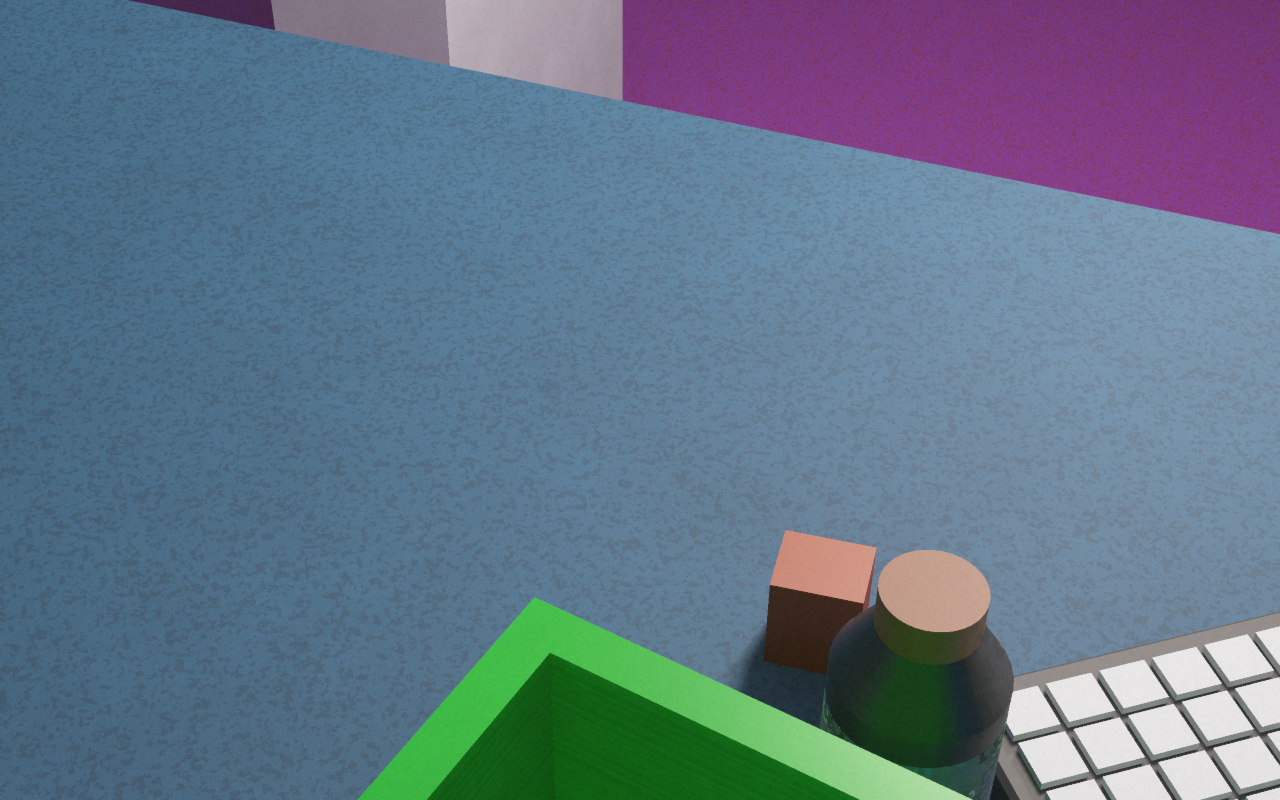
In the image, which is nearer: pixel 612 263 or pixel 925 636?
pixel 925 636

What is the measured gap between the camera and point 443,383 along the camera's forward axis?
0.71m

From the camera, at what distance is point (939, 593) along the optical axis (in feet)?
1.59

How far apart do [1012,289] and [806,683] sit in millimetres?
237

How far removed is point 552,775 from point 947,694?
126 millimetres

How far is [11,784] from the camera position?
0.56 metres

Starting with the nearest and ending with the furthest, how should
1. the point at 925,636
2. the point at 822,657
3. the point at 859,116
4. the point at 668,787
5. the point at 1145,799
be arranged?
1. the point at 668,787
2. the point at 925,636
3. the point at 1145,799
4. the point at 822,657
5. the point at 859,116

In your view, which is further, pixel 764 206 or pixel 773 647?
pixel 764 206

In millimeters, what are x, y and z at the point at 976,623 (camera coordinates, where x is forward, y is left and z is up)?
(477, -89, -59)

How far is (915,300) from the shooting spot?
75.3 centimetres

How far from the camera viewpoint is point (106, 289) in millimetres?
754

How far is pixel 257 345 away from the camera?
2.386 ft

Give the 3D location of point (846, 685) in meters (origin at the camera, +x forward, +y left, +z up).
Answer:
(0.497, -0.057, -0.079)

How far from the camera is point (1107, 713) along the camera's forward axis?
1.866 ft

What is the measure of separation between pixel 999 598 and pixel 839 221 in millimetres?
227

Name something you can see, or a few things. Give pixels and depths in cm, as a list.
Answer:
- bottle (924, 674): 48.4 cm

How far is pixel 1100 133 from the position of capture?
2095 mm

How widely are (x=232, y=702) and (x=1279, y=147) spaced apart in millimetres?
1764
